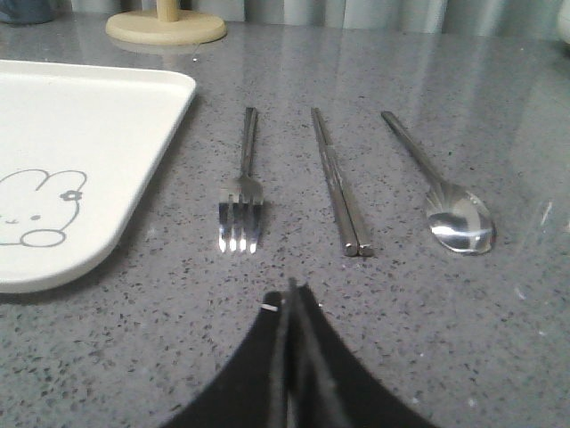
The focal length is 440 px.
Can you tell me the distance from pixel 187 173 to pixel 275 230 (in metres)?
0.08

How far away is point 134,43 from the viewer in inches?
20.04

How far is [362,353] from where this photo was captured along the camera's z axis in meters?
0.17

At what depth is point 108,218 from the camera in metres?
0.23

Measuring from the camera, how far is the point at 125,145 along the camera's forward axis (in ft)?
0.97

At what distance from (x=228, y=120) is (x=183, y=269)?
17.2 centimetres

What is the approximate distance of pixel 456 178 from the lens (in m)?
0.29

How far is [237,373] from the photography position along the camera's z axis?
0.08m

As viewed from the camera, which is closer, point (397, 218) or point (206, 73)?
point (397, 218)

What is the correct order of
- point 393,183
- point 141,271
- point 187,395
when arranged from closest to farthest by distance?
point 187,395
point 141,271
point 393,183

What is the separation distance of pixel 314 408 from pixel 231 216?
171mm

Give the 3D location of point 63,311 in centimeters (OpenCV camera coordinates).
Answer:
(-8.8, 4.3, 17.8)

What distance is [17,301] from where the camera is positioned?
0.594 feet

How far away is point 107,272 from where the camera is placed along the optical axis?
19.7 centimetres

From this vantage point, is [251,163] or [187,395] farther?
[251,163]

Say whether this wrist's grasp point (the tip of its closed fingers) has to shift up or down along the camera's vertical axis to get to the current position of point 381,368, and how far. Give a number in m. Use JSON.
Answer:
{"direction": "down", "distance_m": 0.029}

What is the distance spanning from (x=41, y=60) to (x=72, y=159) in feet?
0.74

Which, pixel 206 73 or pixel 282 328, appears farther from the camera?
pixel 206 73

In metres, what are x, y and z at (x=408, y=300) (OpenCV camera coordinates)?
(0.055, 0.043, 0.193)

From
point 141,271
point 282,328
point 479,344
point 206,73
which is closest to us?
point 282,328

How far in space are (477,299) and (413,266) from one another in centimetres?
3.1

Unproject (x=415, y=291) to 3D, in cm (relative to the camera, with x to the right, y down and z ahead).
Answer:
(6.0, 3.9, 19.9)

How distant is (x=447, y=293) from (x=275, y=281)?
0.08 meters

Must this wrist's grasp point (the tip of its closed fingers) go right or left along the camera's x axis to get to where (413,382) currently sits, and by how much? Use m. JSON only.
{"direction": "right", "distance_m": 0.045}

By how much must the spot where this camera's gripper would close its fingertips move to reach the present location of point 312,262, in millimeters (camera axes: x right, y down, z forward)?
(11, -4, 95)

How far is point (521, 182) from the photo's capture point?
0.29 metres

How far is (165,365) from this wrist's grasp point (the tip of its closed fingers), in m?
0.07
